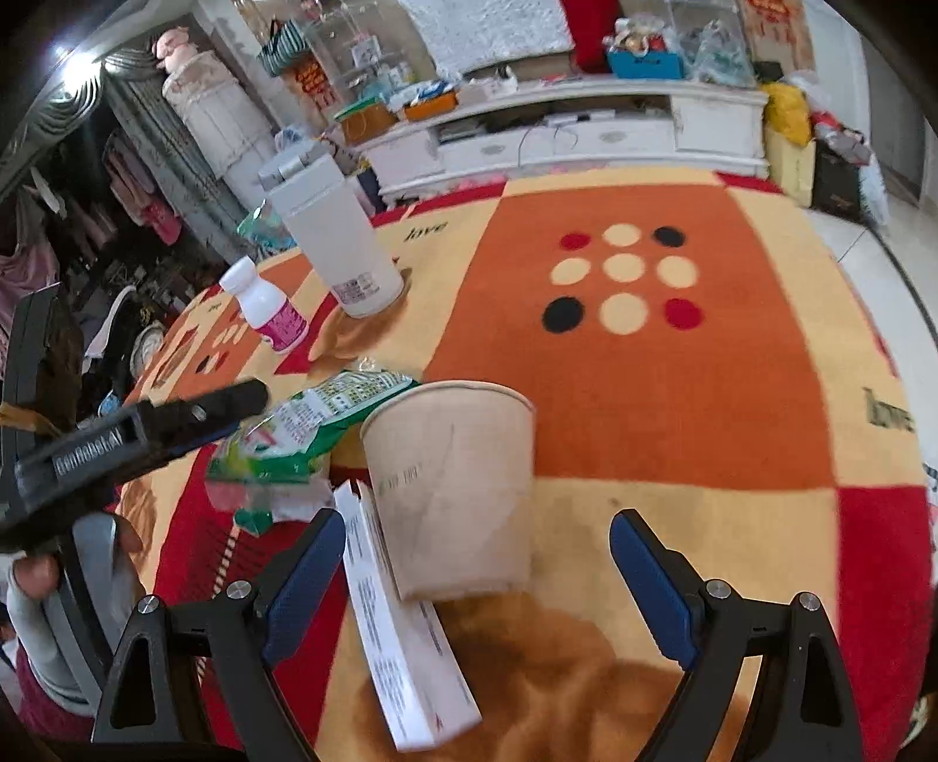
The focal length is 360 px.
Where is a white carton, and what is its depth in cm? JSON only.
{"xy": [428, 704], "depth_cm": 10.1}
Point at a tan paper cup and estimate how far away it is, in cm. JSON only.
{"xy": [447, 448], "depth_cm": 14.6}
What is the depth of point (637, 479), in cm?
15.9
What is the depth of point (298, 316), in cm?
33.7
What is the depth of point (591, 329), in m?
0.22
